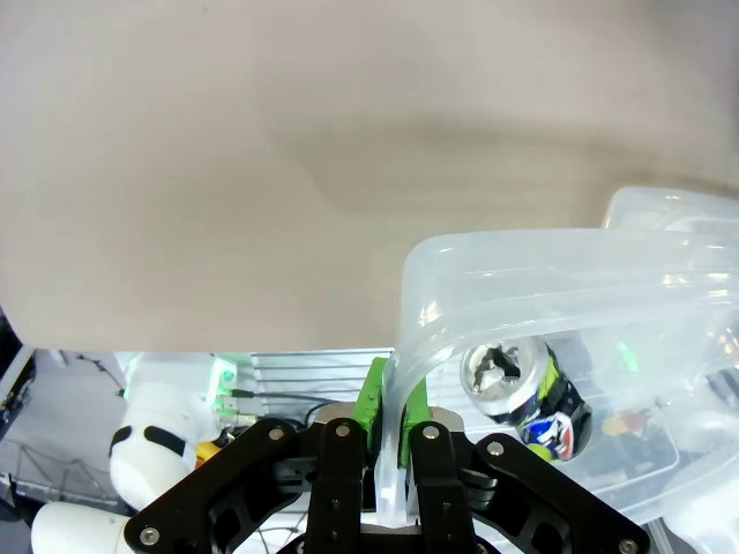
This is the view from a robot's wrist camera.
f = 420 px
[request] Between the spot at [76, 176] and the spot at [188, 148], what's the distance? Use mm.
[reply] Approximately 119 millimetres.
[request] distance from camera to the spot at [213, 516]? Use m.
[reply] Somewhere near 0.08 metres.
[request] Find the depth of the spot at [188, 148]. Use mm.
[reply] The camera is 308 millimetres from the spot at [188, 148].
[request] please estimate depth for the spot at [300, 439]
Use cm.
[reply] The depth is 11 centimetres.
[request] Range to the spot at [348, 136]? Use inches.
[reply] Estimated at 12 inches.
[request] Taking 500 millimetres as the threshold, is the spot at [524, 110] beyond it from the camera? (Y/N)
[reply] N
